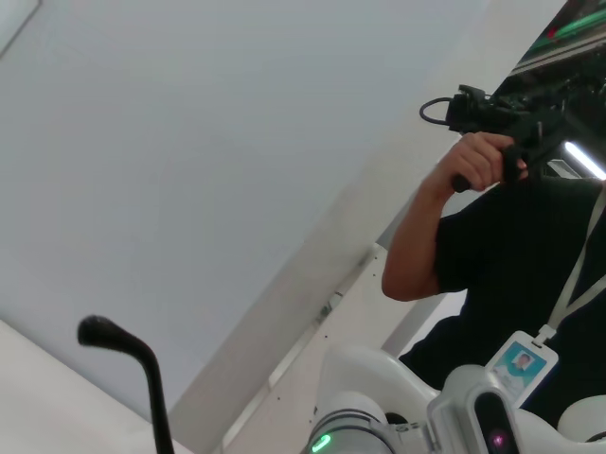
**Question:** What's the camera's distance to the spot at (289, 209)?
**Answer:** 73 cm.

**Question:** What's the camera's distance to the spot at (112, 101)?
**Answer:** 66 cm.

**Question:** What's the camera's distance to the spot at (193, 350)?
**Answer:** 74 cm.

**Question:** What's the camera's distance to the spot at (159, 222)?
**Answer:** 70 cm.

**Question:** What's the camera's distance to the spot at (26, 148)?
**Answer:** 66 cm.

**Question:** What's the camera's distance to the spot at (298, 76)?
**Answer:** 69 cm.

